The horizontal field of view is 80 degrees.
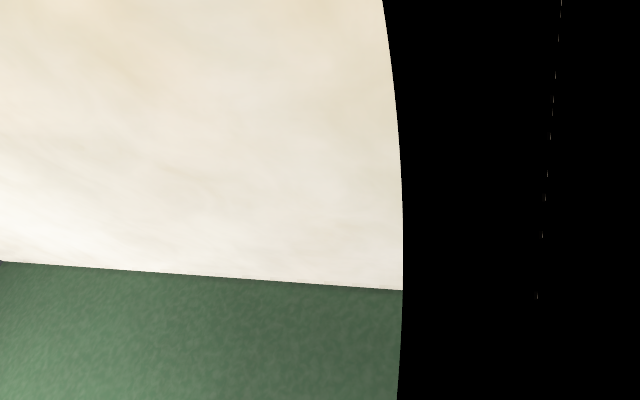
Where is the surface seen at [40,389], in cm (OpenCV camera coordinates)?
(-196.1, 132.9, 267.1)

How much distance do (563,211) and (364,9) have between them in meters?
0.579

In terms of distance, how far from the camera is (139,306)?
2.752 m

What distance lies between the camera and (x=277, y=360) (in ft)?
6.881

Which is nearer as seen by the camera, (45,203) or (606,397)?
(606,397)

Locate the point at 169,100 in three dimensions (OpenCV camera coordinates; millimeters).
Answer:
(-463, -306, 1170)

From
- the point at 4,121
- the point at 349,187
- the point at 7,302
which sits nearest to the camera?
the point at 349,187

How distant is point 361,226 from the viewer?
5.114 feet

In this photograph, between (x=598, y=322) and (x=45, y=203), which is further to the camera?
(x=45, y=203)

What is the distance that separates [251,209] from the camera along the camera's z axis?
1656 mm

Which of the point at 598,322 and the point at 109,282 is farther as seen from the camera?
the point at 109,282

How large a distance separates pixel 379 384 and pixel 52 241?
255.2cm

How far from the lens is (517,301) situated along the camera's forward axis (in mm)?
1792

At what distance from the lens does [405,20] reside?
0.022 m

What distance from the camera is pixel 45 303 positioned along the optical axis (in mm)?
3208

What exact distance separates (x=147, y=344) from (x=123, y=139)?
5.478 feet

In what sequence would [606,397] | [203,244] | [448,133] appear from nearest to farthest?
[448,133]
[606,397]
[203,244]

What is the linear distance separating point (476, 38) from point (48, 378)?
3.522 meters

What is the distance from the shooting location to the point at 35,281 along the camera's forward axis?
3451mm

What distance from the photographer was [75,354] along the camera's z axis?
2.731 metres

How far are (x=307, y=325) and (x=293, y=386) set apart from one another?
318mm

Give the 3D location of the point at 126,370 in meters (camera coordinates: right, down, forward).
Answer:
(-1.255, 1.105, 2.468)

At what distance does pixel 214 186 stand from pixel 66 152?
25.82 inches
